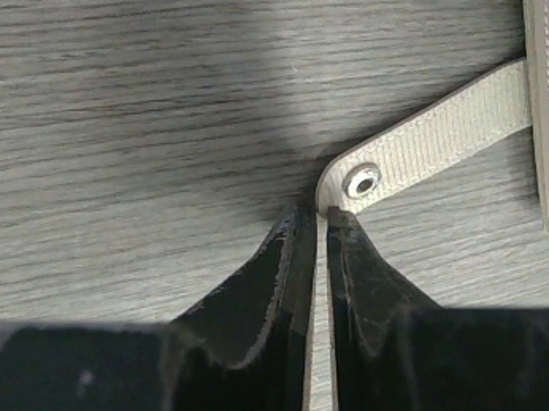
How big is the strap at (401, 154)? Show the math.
Actual size ≈ 5.9 cm
Edges: (318, 197), (527, 90)
Size in pixels = √((527 − 318)² + (197 − 90)²) = 235 px
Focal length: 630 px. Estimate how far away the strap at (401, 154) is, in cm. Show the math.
Distance = focal length × actual size / size in pixels = 630 × 5.9 / 235 = 15.8 cm
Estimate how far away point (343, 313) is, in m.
0.085
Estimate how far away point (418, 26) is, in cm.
13.6
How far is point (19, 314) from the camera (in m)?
0.134
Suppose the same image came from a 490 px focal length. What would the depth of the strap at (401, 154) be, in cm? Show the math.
Distance = focal length × actual size / size in pixels = 490 × 5.9 / 235 = 12.3 cm
